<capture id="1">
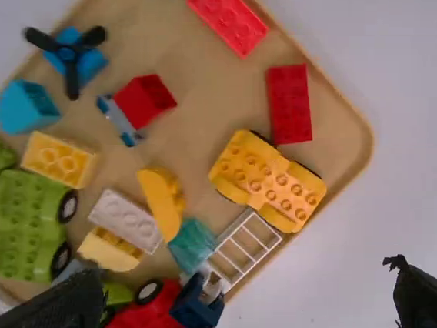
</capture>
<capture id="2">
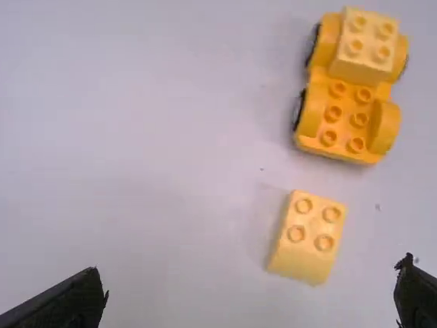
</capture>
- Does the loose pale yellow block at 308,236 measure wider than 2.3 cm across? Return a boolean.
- true
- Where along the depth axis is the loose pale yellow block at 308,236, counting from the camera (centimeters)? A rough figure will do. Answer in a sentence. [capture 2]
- From the look of it, the loose pale yellow block at 308,236 is 16 cm from the camera.
